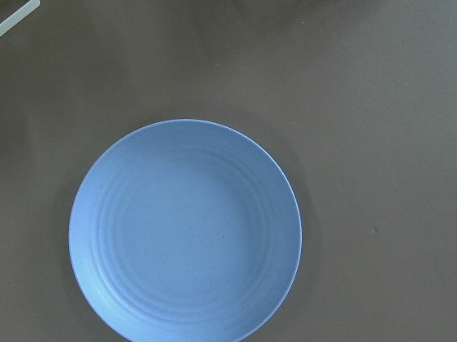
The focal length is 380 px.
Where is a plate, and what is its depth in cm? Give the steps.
Position in the image: (185, 224)
Endpoints: (69, 236), (301, 236)
Apparent span = 301 - 69 = 232 px
Actual span ≈ 22.9 cm
Depth = focal length × actual span / apparent span = 380 × 22.9 / 232 = 37.5 cm
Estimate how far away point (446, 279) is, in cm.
38.7
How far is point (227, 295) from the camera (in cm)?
38.5
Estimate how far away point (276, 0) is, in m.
0.414
